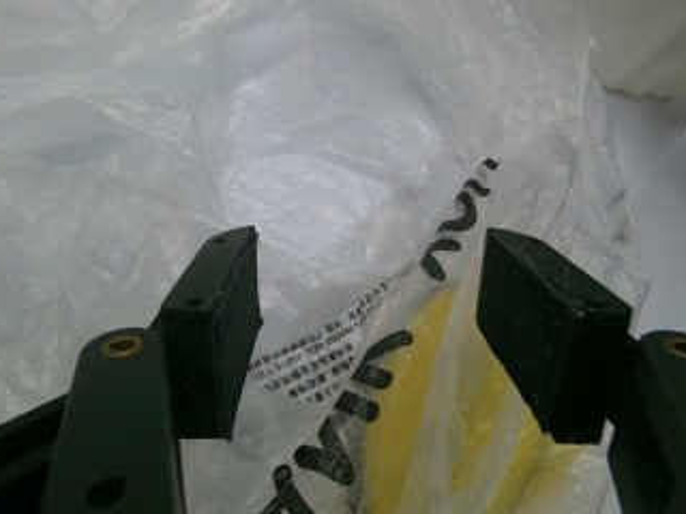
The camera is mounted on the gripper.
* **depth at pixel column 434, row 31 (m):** 0.26
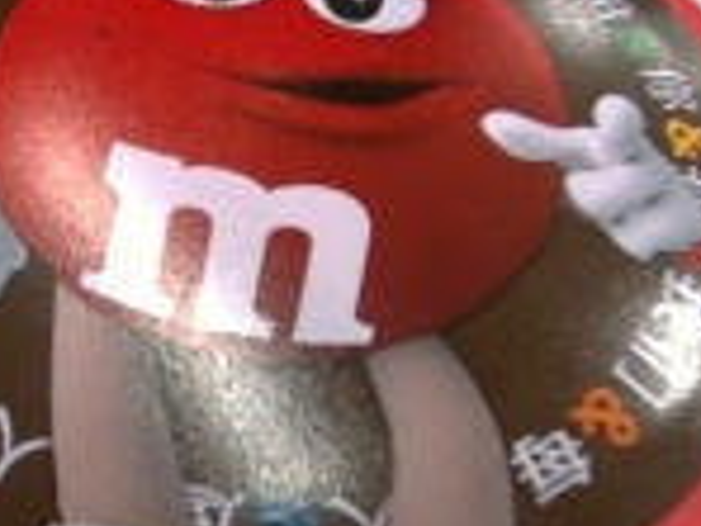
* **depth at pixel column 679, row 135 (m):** 0.08
